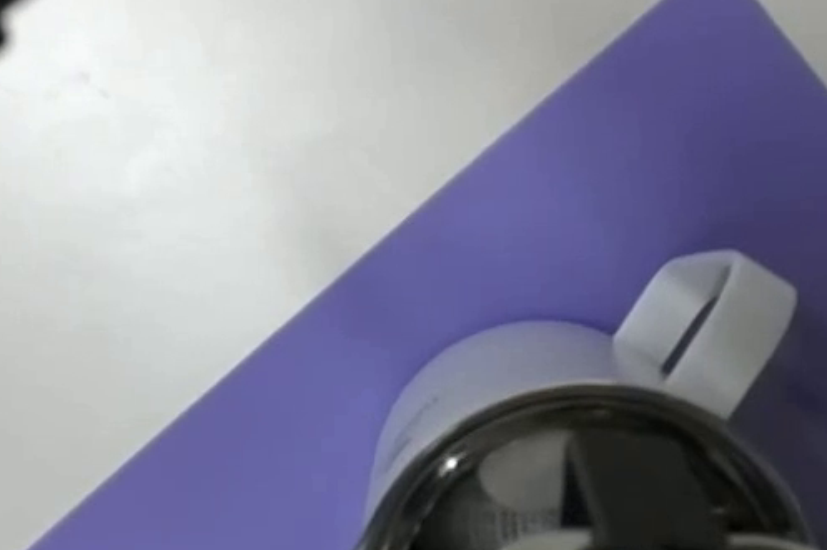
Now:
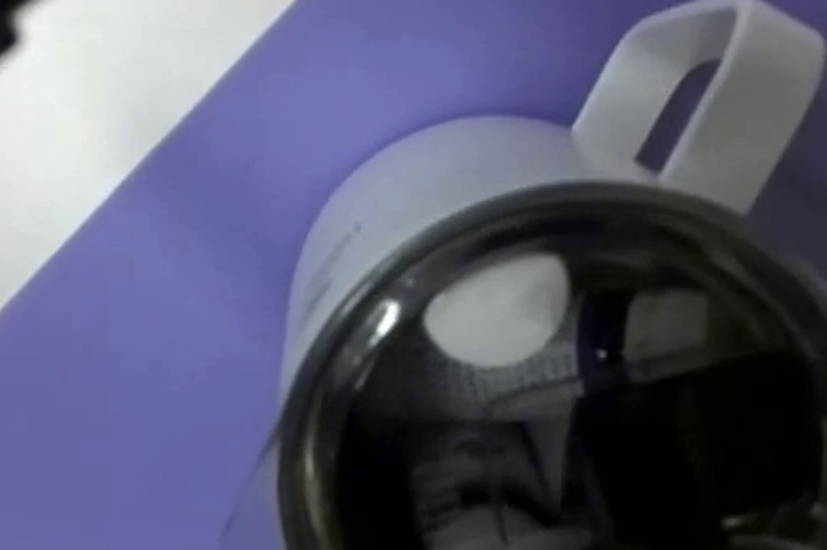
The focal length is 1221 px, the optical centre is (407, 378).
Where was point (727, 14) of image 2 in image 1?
[726, 267]
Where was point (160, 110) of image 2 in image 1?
[290, 297]
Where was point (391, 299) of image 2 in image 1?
[456, 459]
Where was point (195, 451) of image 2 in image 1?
out of view
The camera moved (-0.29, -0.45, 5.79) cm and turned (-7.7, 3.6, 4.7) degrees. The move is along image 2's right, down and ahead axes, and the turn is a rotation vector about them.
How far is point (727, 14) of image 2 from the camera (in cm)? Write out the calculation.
Same point in image 1: (726, 267)
Lens distortion: small
Without the rotation = (726, 267) rotated by (7.7, -3.6, -4.7) degrees = (635, 78)
Shift in x = 635 - 727 = -92 px
Pixels from centre = 635 - 407 = 228 px
Depth = (focal length * move right - pixels from centre * move ahead) / shift = (1221 * (-0.29) - 228 * 5.79) / (-92) = (-354.09 - 1320.12) / (-92) = -1674.21 / (-92) = 18.2 cm
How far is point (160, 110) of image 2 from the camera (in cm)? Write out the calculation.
Same point in image 1: (290, 297)
Lens distortion: small
Without the rotation = (290, 297) rotated by (7.7, -3.6, -4.7) degrees = (196, 142)
Shift in x = 196 - 160 = 36 px
Pixels from centre = 196 - 407 = -211 px
Depth = (focal length * move right - pixels from centre * move ahead) / shift = (1221 * (-0.29) - (-211) * 5.79) / 36 = (-354.09 - (-1221.69)) / 36 = 867.6 / 36 = 24.1 cm
